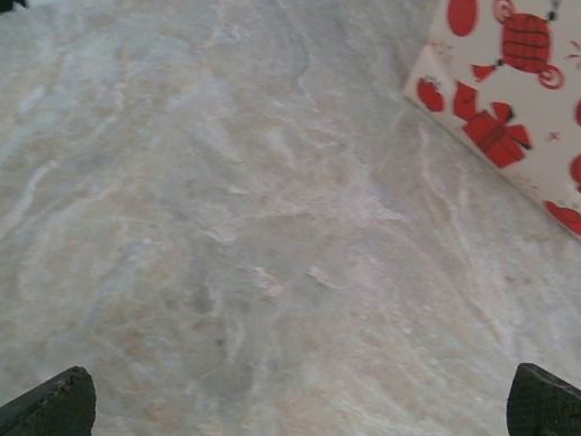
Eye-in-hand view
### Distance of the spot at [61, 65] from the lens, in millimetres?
391 millimetres

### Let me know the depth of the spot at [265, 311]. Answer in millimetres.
282 millimetres

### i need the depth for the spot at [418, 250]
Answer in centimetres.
31.7 centimetres

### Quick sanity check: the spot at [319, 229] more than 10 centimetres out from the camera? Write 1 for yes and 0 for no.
1

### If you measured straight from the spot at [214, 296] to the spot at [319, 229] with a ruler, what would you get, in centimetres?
8.9 centimetres

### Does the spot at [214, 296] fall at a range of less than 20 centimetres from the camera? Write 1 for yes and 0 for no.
0

